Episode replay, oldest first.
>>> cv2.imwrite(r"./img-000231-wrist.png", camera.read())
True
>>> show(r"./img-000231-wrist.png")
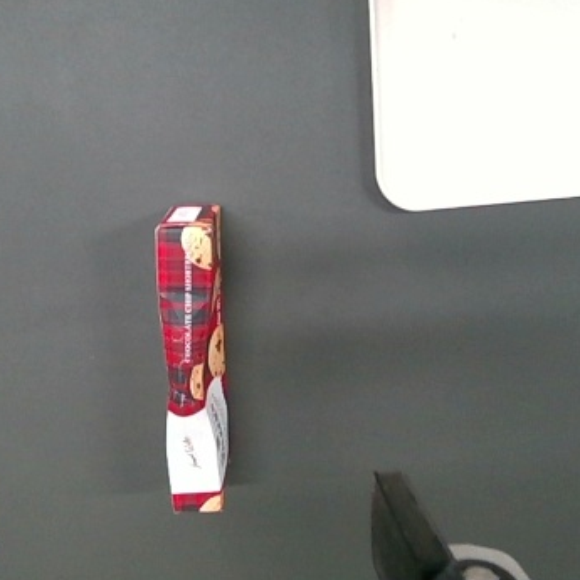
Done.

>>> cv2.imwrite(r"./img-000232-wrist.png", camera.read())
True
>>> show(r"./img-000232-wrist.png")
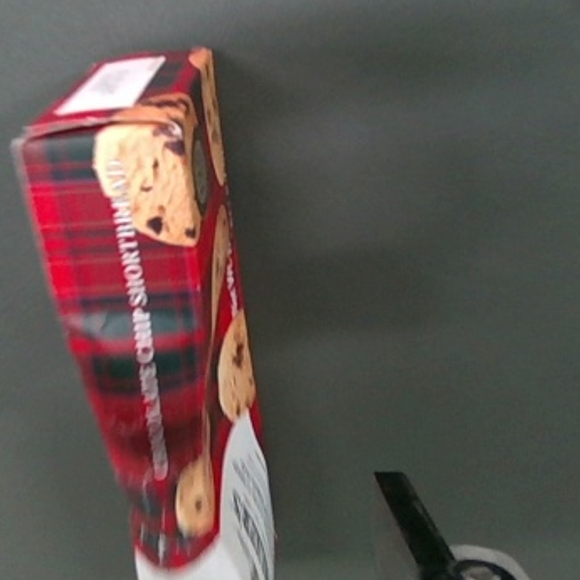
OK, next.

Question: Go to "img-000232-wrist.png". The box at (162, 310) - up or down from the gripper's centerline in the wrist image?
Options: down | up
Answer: up

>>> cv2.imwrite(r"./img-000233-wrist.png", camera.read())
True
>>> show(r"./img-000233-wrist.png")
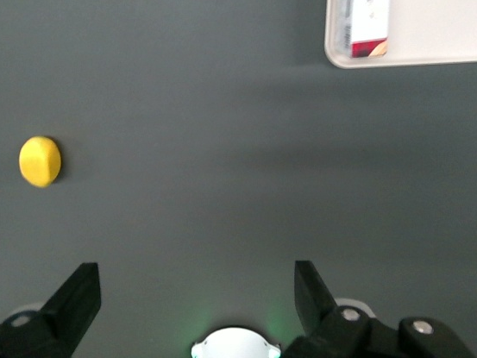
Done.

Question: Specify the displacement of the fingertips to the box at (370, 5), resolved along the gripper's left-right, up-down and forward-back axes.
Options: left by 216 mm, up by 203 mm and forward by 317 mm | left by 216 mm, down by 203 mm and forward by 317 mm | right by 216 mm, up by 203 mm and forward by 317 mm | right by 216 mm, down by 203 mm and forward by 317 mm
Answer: right by 216 mm, up by 203 mm and forward by 317 mm

